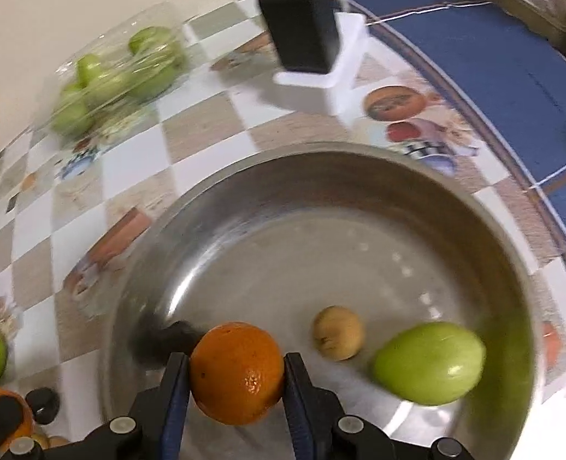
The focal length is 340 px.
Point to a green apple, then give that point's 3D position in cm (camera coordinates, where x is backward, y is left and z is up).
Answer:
(429, 363), at (-12.3, -6.3, -5.3)

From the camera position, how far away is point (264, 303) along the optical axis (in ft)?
0.605

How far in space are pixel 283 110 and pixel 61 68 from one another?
11.67 inches

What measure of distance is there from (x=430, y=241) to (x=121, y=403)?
0.192 meters

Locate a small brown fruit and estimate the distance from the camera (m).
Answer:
(337, 331), 0.147 m

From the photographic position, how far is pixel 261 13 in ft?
0.597

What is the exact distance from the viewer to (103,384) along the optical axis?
0.148 m

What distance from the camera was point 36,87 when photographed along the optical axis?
0.346 m

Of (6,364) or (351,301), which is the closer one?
(351,301)

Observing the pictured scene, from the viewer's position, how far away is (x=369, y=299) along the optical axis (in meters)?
0.173

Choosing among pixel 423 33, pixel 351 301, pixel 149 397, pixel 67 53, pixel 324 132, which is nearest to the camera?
pixel 149 397

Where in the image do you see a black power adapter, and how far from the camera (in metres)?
(302,30), 0.186 metres

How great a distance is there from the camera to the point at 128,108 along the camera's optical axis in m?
0.301

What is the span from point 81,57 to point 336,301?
1.284 ft

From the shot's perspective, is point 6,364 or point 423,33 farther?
point 423,33

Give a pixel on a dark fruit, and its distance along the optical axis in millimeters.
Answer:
[174,336], 165 millimeters

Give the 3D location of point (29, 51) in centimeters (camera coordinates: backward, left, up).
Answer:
(-30.2, 31.4, 25.6)

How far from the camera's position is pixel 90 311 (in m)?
0.208

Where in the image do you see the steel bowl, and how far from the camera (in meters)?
[343,164], 0.185 meters

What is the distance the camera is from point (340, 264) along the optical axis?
0.185m

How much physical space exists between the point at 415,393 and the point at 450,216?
3.55 inches

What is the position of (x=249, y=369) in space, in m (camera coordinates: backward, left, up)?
(-0.098, 0.010, -0.043)
